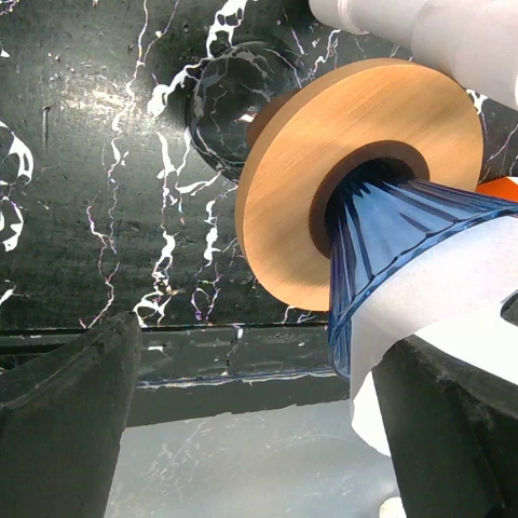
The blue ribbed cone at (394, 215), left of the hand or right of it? right
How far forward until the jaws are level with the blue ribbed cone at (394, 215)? 32 mm
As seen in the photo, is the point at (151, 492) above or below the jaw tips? below
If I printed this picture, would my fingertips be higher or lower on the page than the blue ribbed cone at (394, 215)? lower
